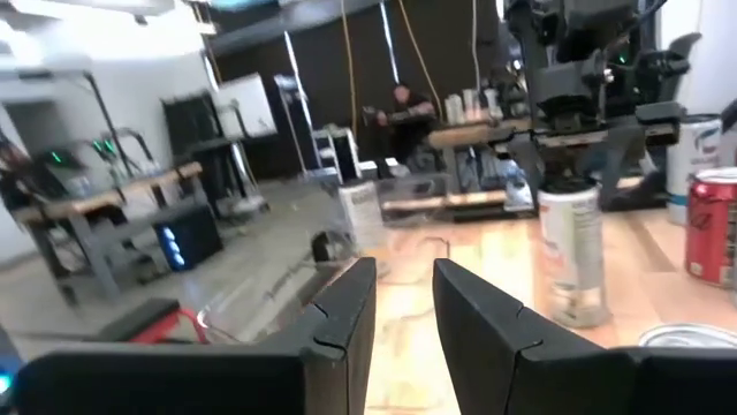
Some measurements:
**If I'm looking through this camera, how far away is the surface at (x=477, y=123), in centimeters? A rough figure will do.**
~227 cm

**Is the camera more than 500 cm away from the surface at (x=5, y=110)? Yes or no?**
no

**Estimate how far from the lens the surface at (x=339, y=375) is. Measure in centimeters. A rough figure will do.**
~5 cm

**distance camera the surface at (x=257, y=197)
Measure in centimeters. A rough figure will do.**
~496 cm

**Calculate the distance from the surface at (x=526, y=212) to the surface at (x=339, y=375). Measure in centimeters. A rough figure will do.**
~73 cm

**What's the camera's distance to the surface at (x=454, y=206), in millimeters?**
~828 mm

